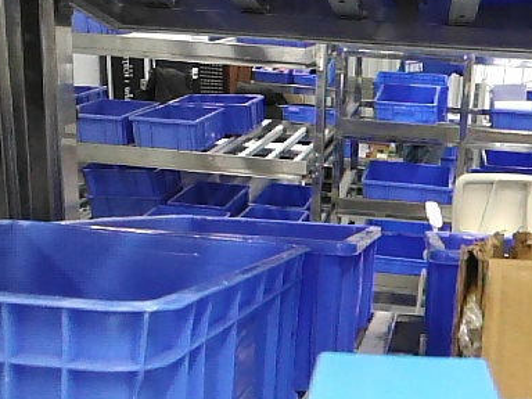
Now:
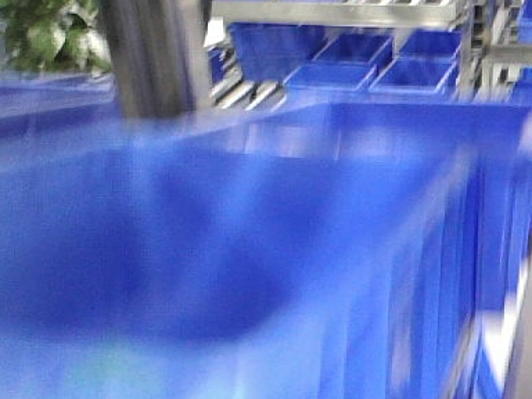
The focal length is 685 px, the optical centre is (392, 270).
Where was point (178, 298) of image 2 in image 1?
hidden
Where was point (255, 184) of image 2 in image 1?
[126, 268]
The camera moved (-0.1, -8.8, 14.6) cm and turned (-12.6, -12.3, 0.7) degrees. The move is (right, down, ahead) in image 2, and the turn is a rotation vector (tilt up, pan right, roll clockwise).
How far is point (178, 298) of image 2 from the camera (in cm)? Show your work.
Same point in image 1: hidden, so can't triangulate
Depth by eye ≈ 64.0 cm
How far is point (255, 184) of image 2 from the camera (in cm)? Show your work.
Same point in image 1: (126, 268)
Lens distortion: small
Corrected for the turn = (126, 268) rotated by (12.6, 12.3, -0.7) degrees = (280, 121)
Shift in y = 121 − 184 = -63 px
Pixels from centre = 121 − 270 = -149 px
Depth = (focal length × move down − pixels from centre × move ahead) / shift = (685 × (-8.8) − (-149) × 14.6) / (-63) = (-6028 − (-2175.4)) / (-63) = -3852.6 / (-63) = 61.2 cm
